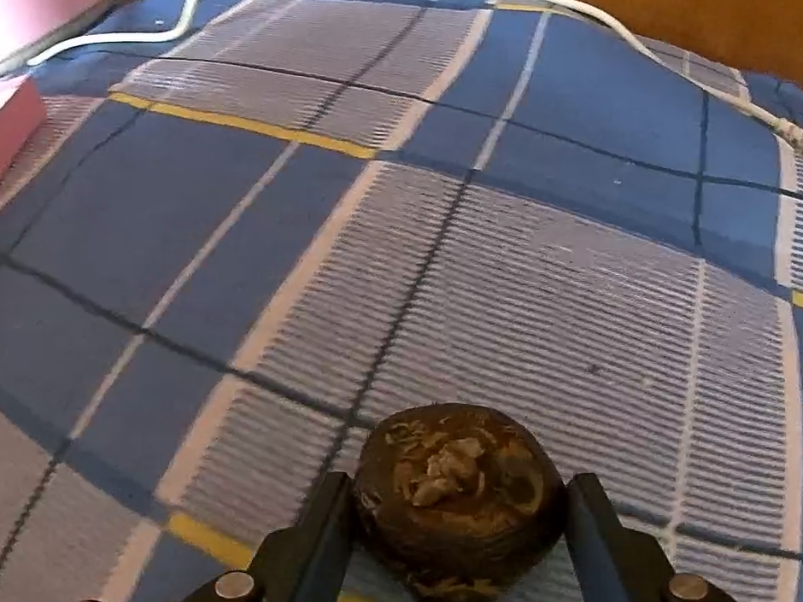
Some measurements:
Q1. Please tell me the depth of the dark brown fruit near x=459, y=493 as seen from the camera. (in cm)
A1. Around 10.4 cm.

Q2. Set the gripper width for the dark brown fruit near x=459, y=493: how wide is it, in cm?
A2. About 4.3 cm.

